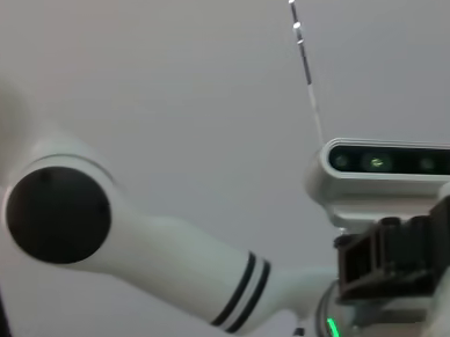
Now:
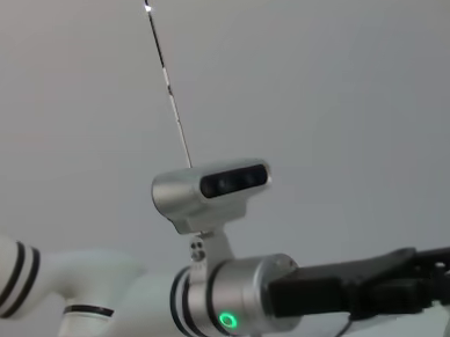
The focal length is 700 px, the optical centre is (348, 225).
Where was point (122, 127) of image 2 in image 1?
[269, 145]
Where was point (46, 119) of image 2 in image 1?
[199, 138]
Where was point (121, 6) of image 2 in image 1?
[270, 24]
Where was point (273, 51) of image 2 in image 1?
[420, 63]
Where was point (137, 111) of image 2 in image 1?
[284, 129]
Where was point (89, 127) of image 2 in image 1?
[239, 146]
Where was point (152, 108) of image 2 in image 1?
[298, 125]
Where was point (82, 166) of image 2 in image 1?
[231, 183]
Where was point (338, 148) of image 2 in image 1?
out of view
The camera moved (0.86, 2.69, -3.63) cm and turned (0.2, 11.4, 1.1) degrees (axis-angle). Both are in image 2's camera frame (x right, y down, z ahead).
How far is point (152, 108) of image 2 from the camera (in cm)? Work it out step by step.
Same point in image 1: (298, 125)
Lens distortion: small
Without the rotation = (298, 125) rotated by (-0.2, -11.4, -1.1) degrees = (152, 126)
Shift in y = 126 − 108 = 18 px
Pixels from centre = 126 − 225 = -99 px
Depth = (focal length × move down − pixels from centre × move ahead) / shift = (700 × 2.69 − (-99) × (-3.63)) / 18 = (1883 − 359.37) / 18 = 1523.63 / 18 = 84.6 cm
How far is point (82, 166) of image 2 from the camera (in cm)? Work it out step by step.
Same point in image 1: (231, 183)
Lens distortion: small
Without the rotation = (231, 183) rotated by (-0.2, -11.4, -1.1) degrees = (80, 187)
Shift in y = 187 − 166 = 21 px
Pixels from centre = 187 − 225 = -38 px
Depth = (focal length × move down − pixels from centre × move ahead) / shift = (700 × 2.69 − (-38) × (-3.63)) / 21 = (1883 − 137.94) / 21 = 1745.06 / 21 = 83.1 cm
